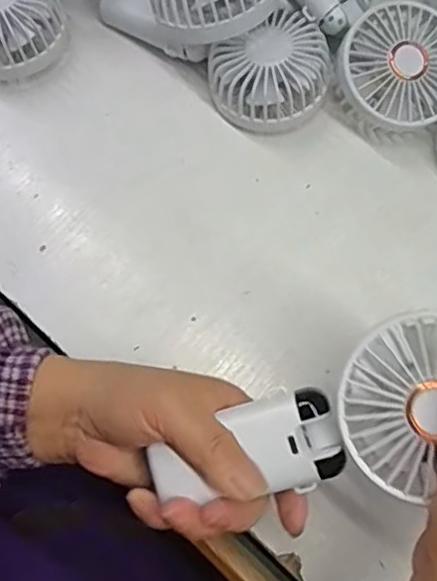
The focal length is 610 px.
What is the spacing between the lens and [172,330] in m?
0.409

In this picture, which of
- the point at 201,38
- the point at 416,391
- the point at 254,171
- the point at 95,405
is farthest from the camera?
the point at 254,171

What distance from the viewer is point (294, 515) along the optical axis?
0.306 metres

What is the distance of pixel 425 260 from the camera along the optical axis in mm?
419

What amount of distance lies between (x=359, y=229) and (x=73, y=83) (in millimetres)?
243

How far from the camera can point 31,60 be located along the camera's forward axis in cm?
44.8

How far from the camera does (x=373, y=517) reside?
1.225 ft

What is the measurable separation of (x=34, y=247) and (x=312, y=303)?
19.6 cm

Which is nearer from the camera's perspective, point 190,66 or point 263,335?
point 263,335

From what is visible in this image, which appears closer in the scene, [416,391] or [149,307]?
[416,391]

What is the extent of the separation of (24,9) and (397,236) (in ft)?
1.046

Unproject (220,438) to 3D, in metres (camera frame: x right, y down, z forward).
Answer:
(0.001, 0.068, 0.286)

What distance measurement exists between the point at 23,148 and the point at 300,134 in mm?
206

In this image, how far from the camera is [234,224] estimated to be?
433 millimetres

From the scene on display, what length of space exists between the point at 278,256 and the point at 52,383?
17.4 cm

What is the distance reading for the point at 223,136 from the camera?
17.60 inches

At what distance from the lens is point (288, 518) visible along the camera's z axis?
30.5 centimetres

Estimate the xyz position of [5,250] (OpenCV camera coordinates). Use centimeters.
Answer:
(-14.8, -2.8, 42.7)

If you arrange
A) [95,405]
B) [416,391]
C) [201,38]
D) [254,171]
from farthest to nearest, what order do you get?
[254,171]
[201,38]
[95,405]
[416,391]

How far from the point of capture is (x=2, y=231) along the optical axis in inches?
16.94

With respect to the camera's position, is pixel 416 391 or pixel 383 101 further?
pixel 383 101

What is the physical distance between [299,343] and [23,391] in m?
0.173

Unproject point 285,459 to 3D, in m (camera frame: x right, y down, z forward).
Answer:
(0.032, 0.080, 0.298)
